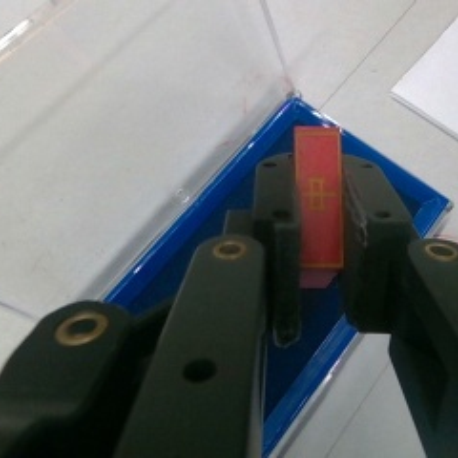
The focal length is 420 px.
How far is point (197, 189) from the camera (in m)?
0.187
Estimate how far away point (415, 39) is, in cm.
21.5
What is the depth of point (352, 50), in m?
0.212
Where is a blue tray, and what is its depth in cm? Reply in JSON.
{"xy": [300, 365], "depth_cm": 15.0}
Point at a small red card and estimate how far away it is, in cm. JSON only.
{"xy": [319, 184], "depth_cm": 10.6}
